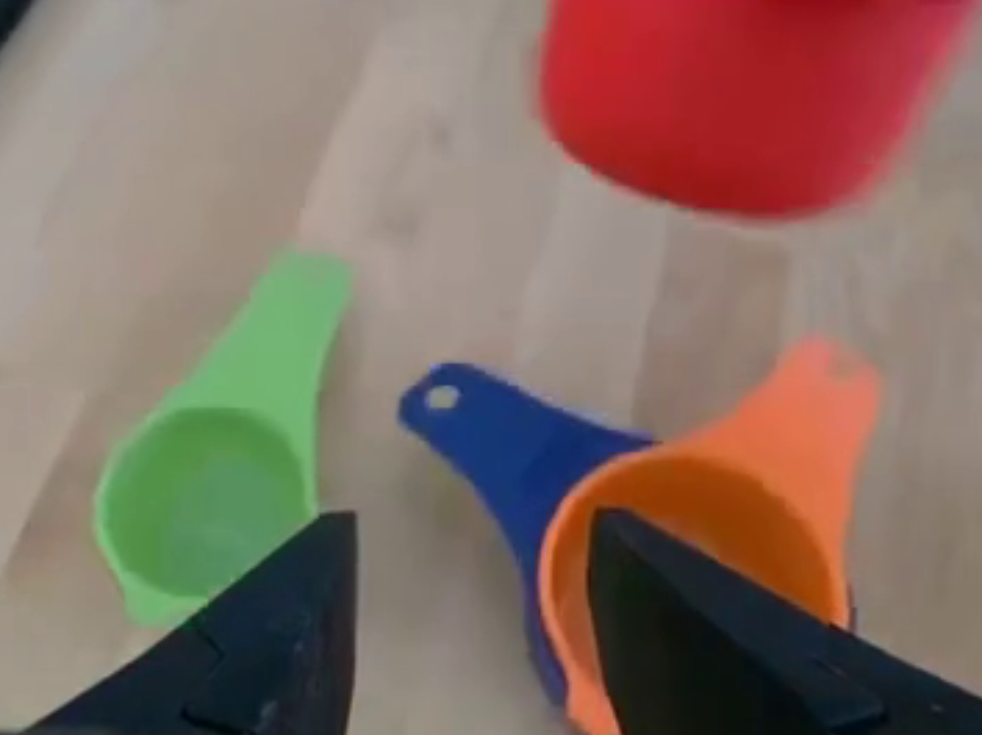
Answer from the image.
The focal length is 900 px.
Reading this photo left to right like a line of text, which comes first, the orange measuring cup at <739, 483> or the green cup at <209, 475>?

the green cup

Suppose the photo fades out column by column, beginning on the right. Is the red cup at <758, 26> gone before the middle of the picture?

yes

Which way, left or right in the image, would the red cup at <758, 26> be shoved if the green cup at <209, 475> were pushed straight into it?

right

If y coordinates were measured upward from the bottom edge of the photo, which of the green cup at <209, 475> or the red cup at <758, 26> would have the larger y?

the red cup

